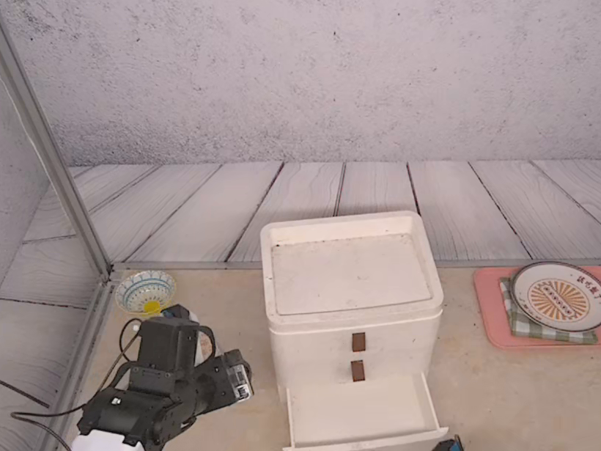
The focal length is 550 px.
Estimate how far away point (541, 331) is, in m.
1.090
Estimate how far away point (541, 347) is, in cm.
108.8
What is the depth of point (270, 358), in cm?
90.4
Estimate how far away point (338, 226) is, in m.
0.947
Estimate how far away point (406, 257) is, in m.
0.923
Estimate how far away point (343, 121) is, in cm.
102.5
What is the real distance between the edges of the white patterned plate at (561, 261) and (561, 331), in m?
0.167
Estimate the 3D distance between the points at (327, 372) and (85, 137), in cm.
63.6
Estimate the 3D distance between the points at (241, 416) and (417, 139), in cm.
61.4
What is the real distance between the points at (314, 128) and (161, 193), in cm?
34.8
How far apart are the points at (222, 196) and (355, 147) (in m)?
0.294
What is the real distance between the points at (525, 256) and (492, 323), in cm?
24.1
